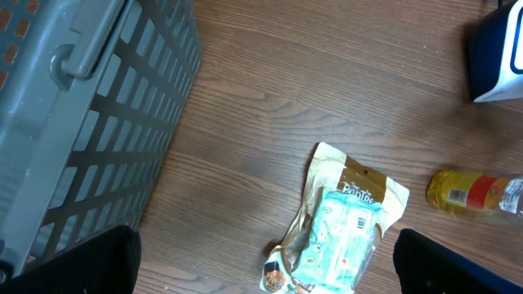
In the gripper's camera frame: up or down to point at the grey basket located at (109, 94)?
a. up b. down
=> a.
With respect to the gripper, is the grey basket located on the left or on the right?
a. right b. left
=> b.
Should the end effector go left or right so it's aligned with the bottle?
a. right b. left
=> a.
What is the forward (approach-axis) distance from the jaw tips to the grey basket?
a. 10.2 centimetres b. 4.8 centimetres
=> a.
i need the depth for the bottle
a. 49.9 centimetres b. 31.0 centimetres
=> b.
